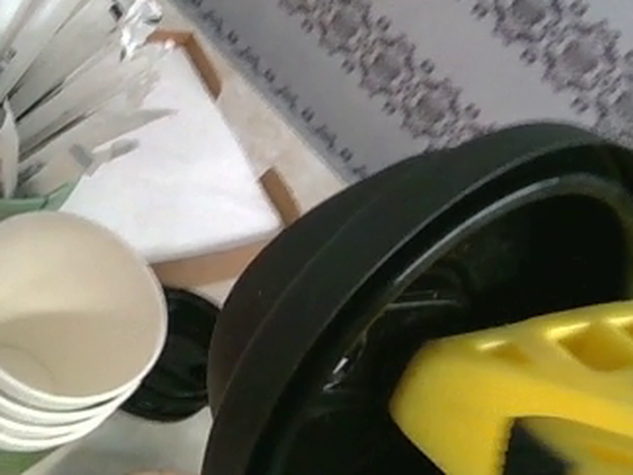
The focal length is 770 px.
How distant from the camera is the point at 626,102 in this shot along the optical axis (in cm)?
65.4

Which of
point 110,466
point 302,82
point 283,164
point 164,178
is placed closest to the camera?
point 110,466

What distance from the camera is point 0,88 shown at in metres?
0.35

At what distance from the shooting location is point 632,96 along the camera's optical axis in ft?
2.13

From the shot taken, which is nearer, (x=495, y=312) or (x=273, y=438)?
(x=273, y=438)

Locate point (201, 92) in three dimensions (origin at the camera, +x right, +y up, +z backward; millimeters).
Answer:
(-95, 119, -619)

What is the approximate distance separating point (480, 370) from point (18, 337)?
31.0 cm

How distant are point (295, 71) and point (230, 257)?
1.069ft

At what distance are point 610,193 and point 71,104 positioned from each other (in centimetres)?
27.6

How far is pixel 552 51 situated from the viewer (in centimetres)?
66.7

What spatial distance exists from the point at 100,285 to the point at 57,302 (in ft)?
0.08

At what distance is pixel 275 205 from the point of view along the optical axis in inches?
23.29

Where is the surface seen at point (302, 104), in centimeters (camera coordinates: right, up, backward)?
(-1.5, 14.3, -81.8)

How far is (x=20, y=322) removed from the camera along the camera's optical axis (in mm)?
363

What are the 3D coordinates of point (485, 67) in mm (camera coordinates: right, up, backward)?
(152, 155, -701)

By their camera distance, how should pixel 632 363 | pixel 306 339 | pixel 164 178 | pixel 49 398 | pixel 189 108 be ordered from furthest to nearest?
1. pixel 189 108
2. pixel 164 178
3. pixel 49 398
4. pixel 632 363
5. pixel 306 339

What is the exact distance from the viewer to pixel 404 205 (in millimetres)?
98

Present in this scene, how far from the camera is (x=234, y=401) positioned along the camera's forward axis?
0.328ft

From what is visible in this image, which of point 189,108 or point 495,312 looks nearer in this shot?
point 495,312

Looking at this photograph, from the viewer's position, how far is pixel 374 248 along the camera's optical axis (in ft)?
0.31

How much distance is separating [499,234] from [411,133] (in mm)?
642

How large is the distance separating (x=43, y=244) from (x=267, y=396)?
0.859 feet

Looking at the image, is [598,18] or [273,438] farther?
[598,18]
